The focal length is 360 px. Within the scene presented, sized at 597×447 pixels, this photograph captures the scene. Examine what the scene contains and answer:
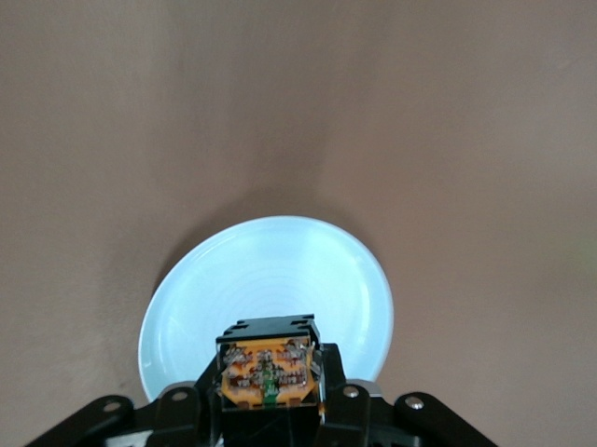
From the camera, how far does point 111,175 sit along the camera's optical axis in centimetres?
22.0

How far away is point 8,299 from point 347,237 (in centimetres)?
21.8

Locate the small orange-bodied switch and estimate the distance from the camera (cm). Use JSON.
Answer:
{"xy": [268, 371], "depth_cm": 12.1}

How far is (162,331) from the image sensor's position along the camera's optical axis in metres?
0.247

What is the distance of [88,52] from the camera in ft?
0.664

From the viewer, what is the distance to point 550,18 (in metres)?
0.294

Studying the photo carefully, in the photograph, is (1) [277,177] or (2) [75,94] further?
(1) [277,177]

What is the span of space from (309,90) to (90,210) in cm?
16.1

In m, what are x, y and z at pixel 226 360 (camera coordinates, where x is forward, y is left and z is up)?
(0.126, 0.026, -0.047)

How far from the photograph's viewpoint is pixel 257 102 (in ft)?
0.779

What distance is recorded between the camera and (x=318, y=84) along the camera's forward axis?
247mm

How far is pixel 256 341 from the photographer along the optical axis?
128 millimetres

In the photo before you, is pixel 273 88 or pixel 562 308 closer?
pixel 273 88

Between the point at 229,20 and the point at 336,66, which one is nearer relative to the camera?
the point at 229,20

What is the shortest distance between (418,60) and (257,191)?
0.154m

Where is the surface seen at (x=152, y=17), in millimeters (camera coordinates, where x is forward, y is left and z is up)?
(208, 87, 122)

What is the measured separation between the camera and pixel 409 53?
0.263m

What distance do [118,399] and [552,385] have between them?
18.53 inches
